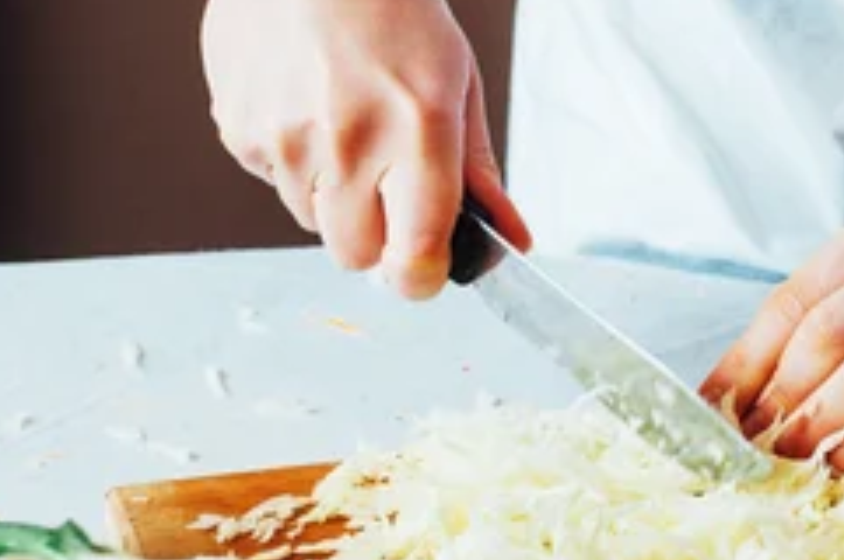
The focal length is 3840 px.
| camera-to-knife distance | 5 ft |
